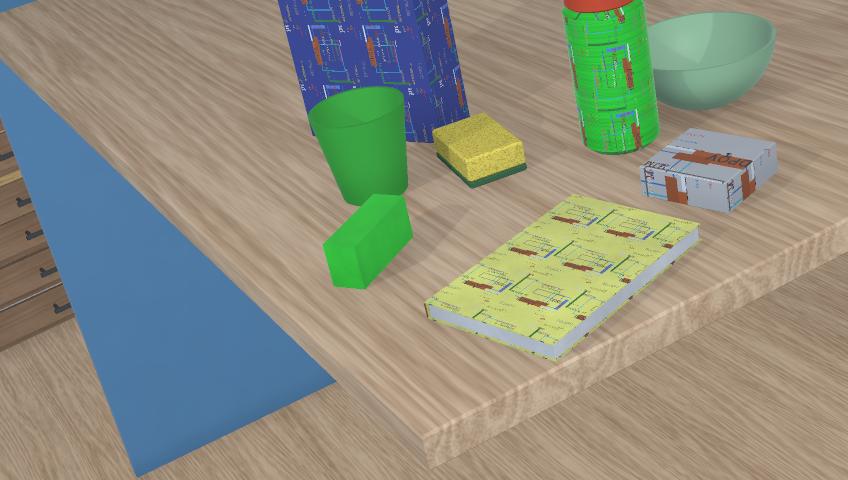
Q1. How far away does the box at (709,169) sit from the point where this was shot?
A: 188cm B: 109cm
A1. B

Q2. What's the camera's distance to the book at (563,275)?
A: 102cm B: 58cm
A2. A

Q3. Distance of the book at (563,275) relative to the point at (429,315)?
A: 19cm B: 11cm
A3. B

Q4. the depth at the sponge at (479,150)?
A: 259cm B: 120cm
A4. B

Q5. Need depth of the point at (58,463) from the camera.
A: 249cm B: 177cm
A5. A

Q6. Which is nearest the camera out of the point at (553,419) and the cup at (364,145)?
A: the point at (553,419) B: the cup at (364,145)
A6. B

